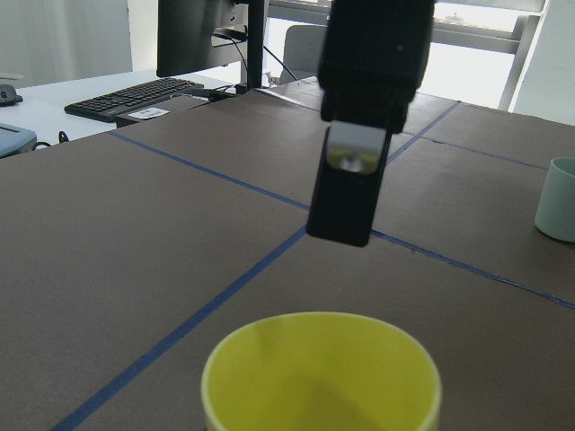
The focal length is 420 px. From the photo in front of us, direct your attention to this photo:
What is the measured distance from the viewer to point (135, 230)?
43.8 cm

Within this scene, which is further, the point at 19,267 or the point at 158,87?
the point at 158,87

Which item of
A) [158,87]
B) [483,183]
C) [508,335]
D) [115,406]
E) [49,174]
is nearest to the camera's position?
[115,406]

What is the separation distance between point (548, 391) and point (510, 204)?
0.334m

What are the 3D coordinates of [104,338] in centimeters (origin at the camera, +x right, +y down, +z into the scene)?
(-13.7, 9.0, 31.1)

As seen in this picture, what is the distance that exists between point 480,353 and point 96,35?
2.214 metres

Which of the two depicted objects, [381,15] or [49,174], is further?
[49,174]

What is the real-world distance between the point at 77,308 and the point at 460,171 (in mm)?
579

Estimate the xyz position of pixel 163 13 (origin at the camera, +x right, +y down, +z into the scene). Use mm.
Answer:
(-238, -394, 803)

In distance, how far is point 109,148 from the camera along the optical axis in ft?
2.007

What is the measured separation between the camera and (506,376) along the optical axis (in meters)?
0.316

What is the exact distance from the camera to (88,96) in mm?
1125

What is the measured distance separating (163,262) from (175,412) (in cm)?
16.1

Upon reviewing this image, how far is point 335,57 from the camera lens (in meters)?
0.124

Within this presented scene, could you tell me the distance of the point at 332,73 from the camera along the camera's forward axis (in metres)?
0.126

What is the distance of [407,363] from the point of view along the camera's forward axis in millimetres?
139

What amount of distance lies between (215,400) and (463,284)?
342 mm

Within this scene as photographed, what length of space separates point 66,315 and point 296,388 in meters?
0.246

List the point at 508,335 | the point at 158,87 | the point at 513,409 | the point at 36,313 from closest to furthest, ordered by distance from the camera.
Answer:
the point at 513,409, the point at 36,313, the point at 508,335, the point at 158,87

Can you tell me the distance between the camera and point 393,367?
0.470 ft

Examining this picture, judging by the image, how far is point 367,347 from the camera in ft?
0.495

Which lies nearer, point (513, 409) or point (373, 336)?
point (373, 336)

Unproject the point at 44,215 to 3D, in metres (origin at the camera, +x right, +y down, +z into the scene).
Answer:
(-0.261, -0.002, 0.446)
